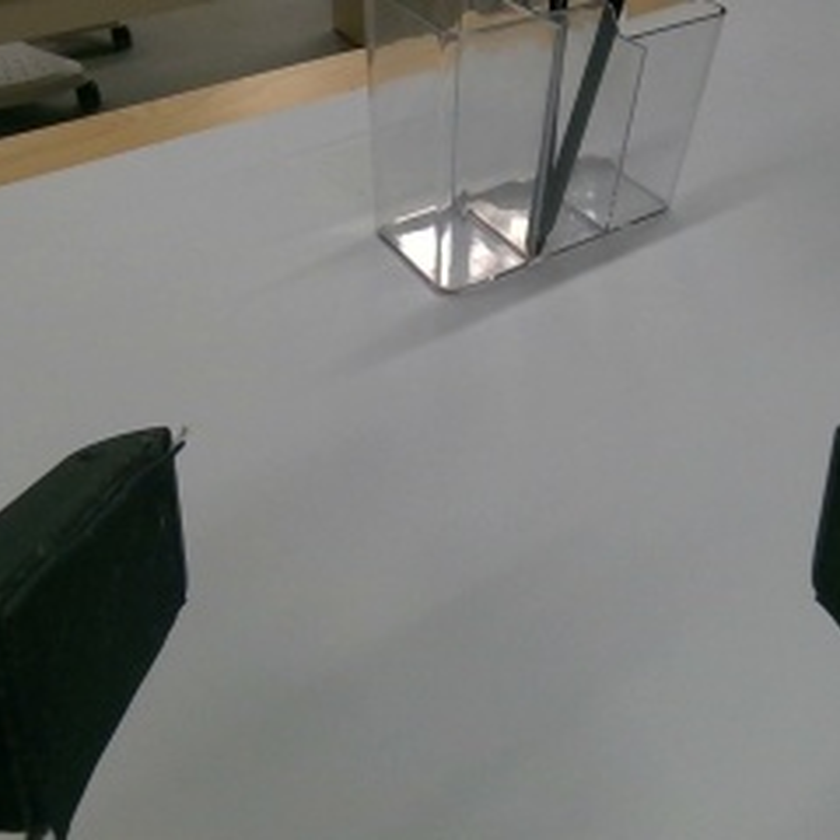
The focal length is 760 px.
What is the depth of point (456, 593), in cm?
21.1
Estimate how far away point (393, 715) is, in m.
0.188
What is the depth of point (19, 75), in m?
1.585
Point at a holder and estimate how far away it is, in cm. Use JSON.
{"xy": [530, 96], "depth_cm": 25.6}
